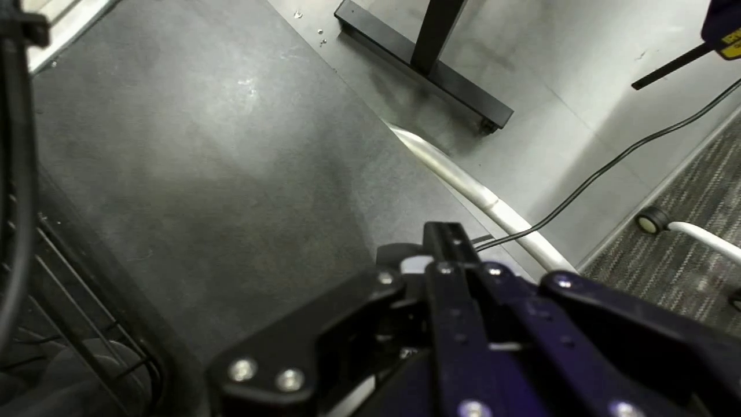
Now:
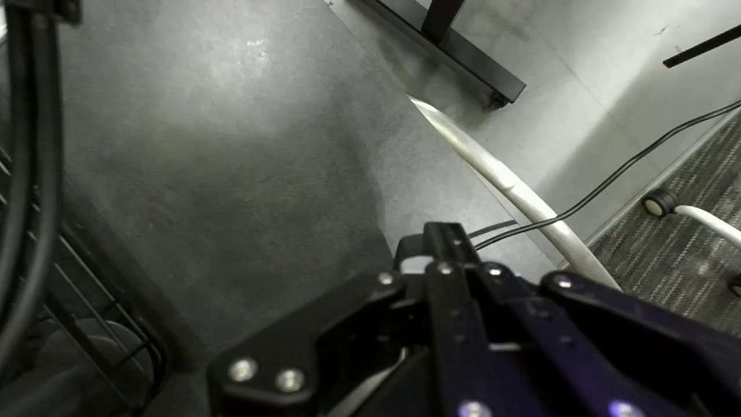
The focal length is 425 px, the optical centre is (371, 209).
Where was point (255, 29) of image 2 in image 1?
[245, 69]
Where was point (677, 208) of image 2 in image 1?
[670, 225]
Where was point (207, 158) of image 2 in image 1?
[202, 187]
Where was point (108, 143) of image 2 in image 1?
[111, 177]
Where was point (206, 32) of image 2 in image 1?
[201, 74]
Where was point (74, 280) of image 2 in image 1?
[78, 302]
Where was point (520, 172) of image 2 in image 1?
[513, 194]
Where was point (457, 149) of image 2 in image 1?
[435, 170]
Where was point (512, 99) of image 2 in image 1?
[501, 125]
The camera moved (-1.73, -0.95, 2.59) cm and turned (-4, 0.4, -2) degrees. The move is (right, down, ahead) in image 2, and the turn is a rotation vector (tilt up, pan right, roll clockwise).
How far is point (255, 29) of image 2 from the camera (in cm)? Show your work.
Match in image 1: (245, 69)
Lens distortion: small
Without the rotation = (245, 69) rotated by (4, -0.4, 2) degrees = (244, 30)
Shift in x = 244 - 255 = -11 px
Pixels from centre = 244 - 371 = -127 px
Depth = (focal length · move right - pixels from centre · move ahead) / shift = (425 · (-1.73) - (-127) · 2.59) / (-11) = (-735.25 - (-328.93)) / (-11) = -406.32 / (-11) = 36.9 cm
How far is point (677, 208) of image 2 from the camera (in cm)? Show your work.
Match in image 1: (670, 225)
Lens distortion: small
Without the rotation = (670, 225) rotated by (4, -0.4, 2) degrees = (665, 206)
Shift in x = 665 - 677 = -12 px
Pixels from centre = 665 - 371 = 294 px
Depth = (focal length · move right - pixels from centre · move ahead) / shift = (425 · (-1.73) - 294 · 2.59) / (-12) = (-735.25 - 761.46) / (-12) = -1496.71 / (-12) = 124.7 cm
